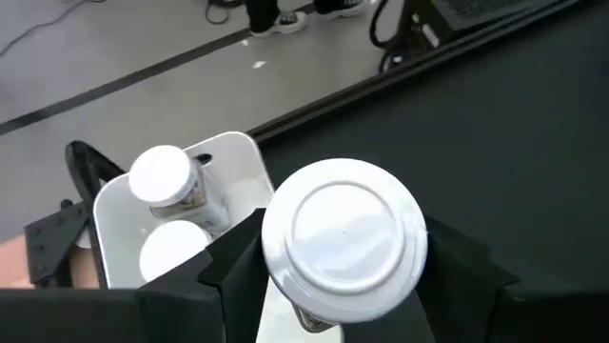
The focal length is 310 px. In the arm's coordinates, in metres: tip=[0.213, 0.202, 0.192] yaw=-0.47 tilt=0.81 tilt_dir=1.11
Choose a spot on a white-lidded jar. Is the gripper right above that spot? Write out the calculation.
White-lidded jar: at (172, 184)
Spot straight below the gripper: (335, 228)
Offset right in the picture ~ -0.105 m
Offset up in the picture ~ 0.059 m
Picture right, in the arm's axes = (cos(yaw), sin(yaw)) = (cos(-0.47), sin(-0.47)) = (0.892, -0.453)
Picture up, in the arm's axes = (-sin(yaw), cos(yaw)) = (0.453, 0.892)
Move = offset right * picture right + offset up * picture up = -0.105 * (0.892, -0.453) + 0.059 * (0.453, 0.892) = (-0.067, 0.100) m
New position = tip + move = (0.213, 0.202) + (-0.067, 0.100) = (0.146, 0.302) m
Length of the move = sqrt((-0.067)**2 + 0.100**2) = 0.120 m
Lined up (within 0.02 m)? 0.120 >= 0.02, so no
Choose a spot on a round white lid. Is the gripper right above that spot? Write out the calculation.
Round white lid: at (181, 232)
Spot straight below the gripper: (335, 228)
Offset right in the picture ~ -0.098 m
Offset up in the picture ~ 0.028 m
Picture right, in the arm's axes = (cos(yaw), sin(yaw)) = (cos(-0.47), sin(-0.47)) = (0.892, -0.453)
Picture up, in the arm's axes = (-sin(yaw), cos(yaw)) = (0.453, 0.892)
Move = offset right * picture right + offset up * picture up = -0.098 * (0.892, -0.453) + 0.028 * (0.453, 0.892) = (-0.075, 0.069) m
New position = tip + move = (0.213, 0.202) + (-0.075, 0.069) = (0.138, 0.271) m
Length of the move = sqrt((-0.075)**2 + 0.069**2) = 0.102 m
Lined up (within 0.02 m)? 0.102 >= 0.02, so no
